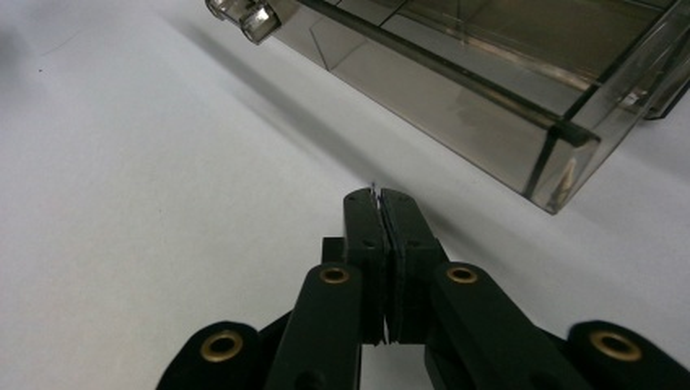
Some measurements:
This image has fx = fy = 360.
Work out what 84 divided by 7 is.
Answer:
84 divided by 7 is 12.
How far is the point at x=456, y=98 away from the spot at pixel x=137, y=238? [mm] No need to be exact.
Answer:
138 mm
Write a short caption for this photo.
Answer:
A black gripper points toward a smoky, see-through plastic container on a white surface.
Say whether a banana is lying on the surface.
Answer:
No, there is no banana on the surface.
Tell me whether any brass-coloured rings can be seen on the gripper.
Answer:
Yes, there are brass-coloured rings on the gripper's black parts.
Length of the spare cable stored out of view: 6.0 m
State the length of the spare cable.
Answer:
The spare cable is 6.0 m long.
